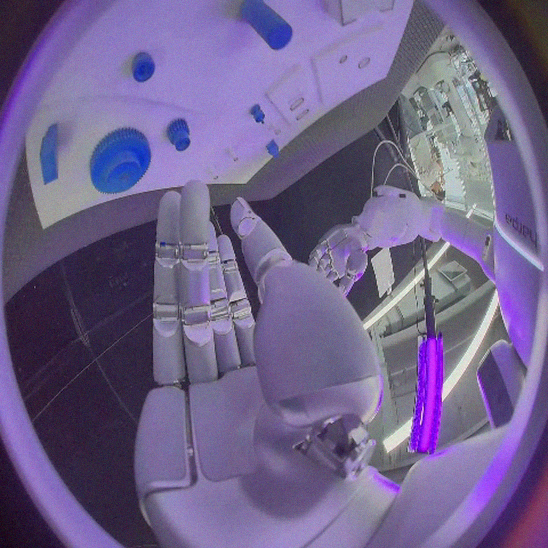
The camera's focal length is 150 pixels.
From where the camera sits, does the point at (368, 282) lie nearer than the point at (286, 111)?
No.

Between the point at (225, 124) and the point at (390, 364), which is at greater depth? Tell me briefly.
That's the point at (390, 364).

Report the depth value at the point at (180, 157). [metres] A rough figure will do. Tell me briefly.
About 0.15 meters from the camera.

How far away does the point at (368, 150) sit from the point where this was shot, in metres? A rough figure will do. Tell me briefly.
Close to 0.58 meters.

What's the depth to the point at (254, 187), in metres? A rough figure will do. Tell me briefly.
That's 0.45 meters.

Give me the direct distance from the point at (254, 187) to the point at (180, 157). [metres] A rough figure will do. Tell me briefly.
I'd say 0.32 meters.

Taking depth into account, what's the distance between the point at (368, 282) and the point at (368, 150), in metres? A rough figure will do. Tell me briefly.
I'd say 0.80 meters.

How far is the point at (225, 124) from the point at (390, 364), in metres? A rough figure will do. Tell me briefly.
Roughly 3.23 meters in a straight line.

